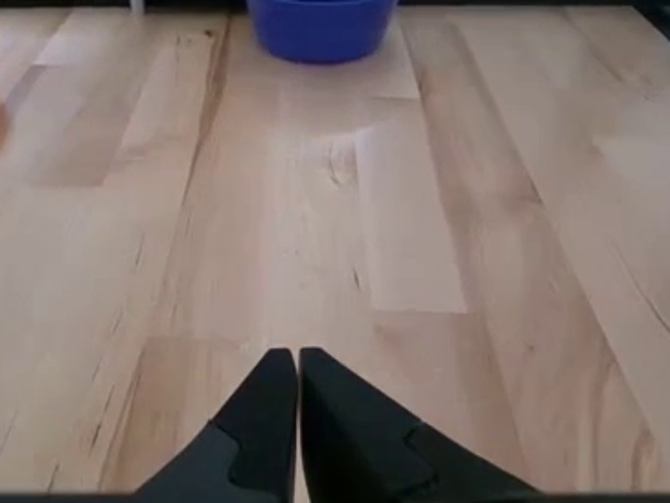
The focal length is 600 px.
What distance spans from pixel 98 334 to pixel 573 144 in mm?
285

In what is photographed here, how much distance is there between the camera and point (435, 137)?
36.7cm

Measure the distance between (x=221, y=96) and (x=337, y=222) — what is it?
14.8cm

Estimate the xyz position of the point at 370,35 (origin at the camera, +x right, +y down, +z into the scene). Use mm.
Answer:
(23, -151, 434)

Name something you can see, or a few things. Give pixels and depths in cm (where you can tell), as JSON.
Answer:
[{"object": "single dark blue bowl", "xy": [323, 4]}, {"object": "wooden table", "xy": [424, 308], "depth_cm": 26.1}]

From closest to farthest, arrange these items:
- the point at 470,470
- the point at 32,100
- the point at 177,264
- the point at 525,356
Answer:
the point at 470,470 → the point at 525,356 → the point at 177,264 → the point at 32,100

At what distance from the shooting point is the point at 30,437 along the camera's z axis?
0.20 metres

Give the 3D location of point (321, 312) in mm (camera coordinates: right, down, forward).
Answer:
(-7, 26, 254)

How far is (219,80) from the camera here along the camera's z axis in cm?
41.1

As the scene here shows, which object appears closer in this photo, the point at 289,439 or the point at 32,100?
the point at 289,439

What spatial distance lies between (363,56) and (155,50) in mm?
156

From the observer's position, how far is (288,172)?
33.2cm

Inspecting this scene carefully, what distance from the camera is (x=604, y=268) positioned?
0.29 m

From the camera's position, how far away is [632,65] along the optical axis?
1.493 feet

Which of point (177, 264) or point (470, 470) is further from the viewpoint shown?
point (177, 264)

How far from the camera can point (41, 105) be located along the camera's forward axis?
0.37 m

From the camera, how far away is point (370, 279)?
0.27 meters

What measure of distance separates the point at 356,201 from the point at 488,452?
0.15 metres
